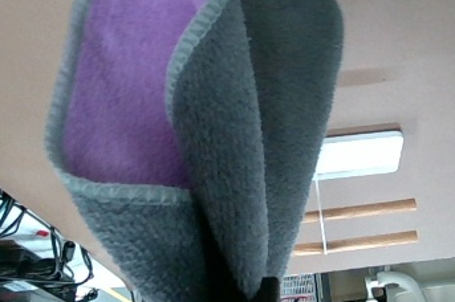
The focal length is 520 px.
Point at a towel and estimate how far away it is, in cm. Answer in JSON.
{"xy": [194, 92], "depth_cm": 13.5}
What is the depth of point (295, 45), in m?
0.183
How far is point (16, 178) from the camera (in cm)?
72.3
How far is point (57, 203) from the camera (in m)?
0.801
